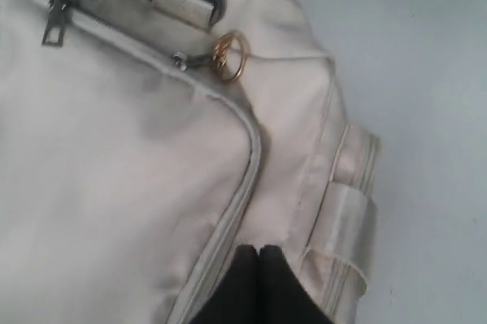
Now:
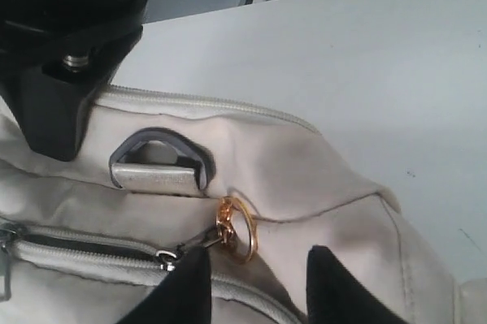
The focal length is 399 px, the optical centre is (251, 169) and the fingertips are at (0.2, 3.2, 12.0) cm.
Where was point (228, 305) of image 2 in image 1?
[214, 102]
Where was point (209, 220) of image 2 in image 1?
[208, 49]
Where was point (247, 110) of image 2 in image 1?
out of view
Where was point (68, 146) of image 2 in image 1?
out of view
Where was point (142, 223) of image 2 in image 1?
[162, 33]
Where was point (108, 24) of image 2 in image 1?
out of view
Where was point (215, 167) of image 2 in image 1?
[224, 12]
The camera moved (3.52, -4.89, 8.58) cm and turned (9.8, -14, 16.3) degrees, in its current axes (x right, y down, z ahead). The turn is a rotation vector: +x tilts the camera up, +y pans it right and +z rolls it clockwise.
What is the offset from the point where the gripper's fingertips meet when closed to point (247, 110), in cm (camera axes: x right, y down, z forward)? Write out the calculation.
Match in image 1: out of view, so can't triangulate
Estimated depth ~ 16.8 cm
Right of the camera = (x - centre x) * depth / focal length = (247 - 251) * 16.8 / 399 = -0.2 cm
Down from the camera = (y - centre y) * depth / focal length = (110 - 169) * 16.8 / 399 = -2.5 cm
From the fingertips = (right, down, depth) - fingertips = (-0.2, -2.5, 16.8) - (0.2, 3.2, 12.0) = (-0.4, -5.7, 4.8) cm
Between the fingers? no
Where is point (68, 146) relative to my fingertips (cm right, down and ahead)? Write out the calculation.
Match in image 1: out of view, so can't triangulate
Estimated depth ~ 18.3 cm
Right of the camera = (x - centre x) * depth / focal length = (68 - 251) * 18.3 / 399 = -8.4 cm
Down from the camera = (y - centre y) * depth / focal length = (146 - 169) * 18.3 / 399 = -1.1 cm
From the fingertips = (right, down, depth) - fingertips = (-8.4, -1.1, 18.3) - (0.2, 3.2, 12.0) = (-8.6, -4.3, 6.3) cm
Between the fingers? no
